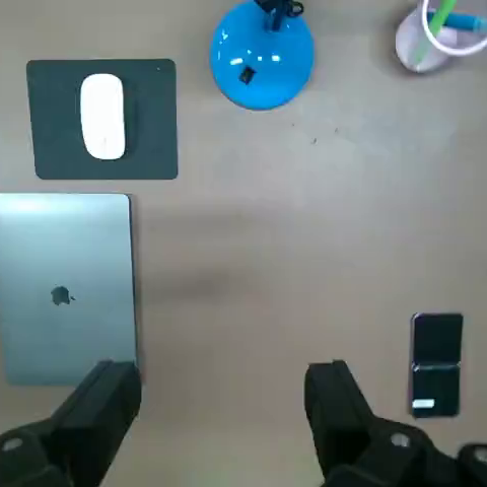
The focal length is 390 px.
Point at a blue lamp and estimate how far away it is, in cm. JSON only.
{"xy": [262, 43], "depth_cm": 51.6}
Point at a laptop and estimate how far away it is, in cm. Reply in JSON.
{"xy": [61, 253], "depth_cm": 57.9}
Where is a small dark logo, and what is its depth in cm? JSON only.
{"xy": [61, 296], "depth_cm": 59.0}
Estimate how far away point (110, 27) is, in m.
0.526
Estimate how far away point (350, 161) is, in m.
0.544
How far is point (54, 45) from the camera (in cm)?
53.3
